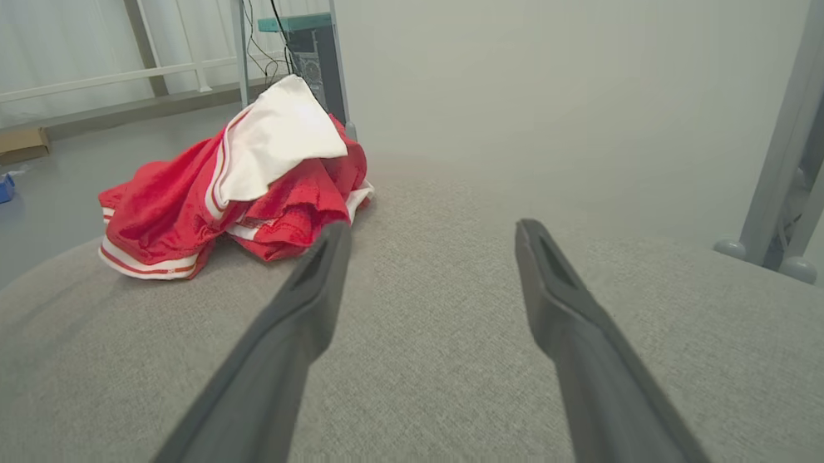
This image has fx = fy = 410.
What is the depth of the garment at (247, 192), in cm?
31.9
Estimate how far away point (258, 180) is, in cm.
33.5
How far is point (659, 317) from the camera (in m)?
0.250
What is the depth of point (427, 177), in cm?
48.9
